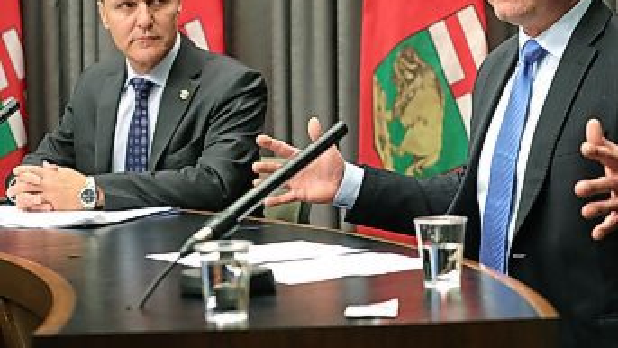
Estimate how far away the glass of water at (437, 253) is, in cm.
188.9
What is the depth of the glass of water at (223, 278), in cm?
167.0
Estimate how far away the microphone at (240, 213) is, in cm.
184.0
